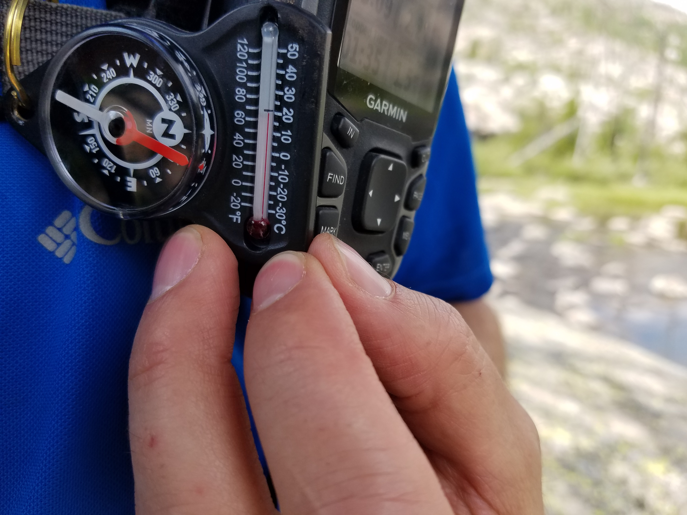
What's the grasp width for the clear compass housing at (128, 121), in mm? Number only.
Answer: 27
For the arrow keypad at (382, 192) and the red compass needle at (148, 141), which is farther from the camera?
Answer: arrow keypad
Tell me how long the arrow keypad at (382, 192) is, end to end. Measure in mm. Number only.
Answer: 13
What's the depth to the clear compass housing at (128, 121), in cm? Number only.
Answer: 12.6
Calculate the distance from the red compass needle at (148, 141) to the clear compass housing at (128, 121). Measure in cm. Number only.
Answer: 0.4
